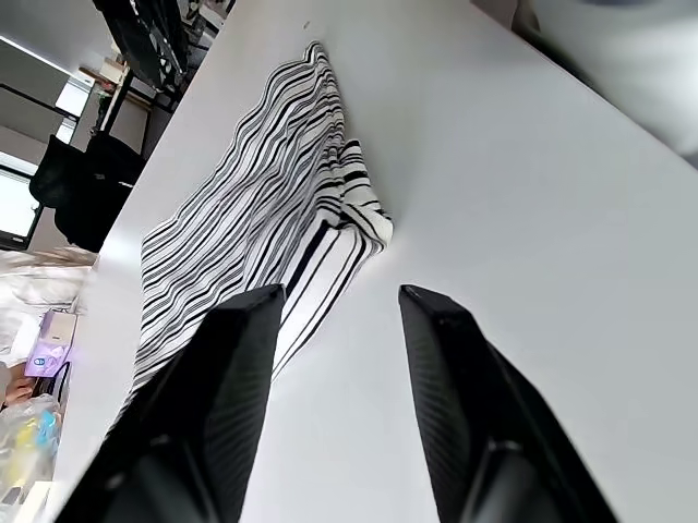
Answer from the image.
Input: Point x=263, y=388 is it farther from camera than point x=20, y=272?
Output: no
Input: Which is closer: point x=677, y=51, point x=235, y=372?
Output: point x=235, y=372
Input: Point x=20, y=272 from point x=252, y=335, distance? (Unit: millimeters) Number only.
Output: 1233
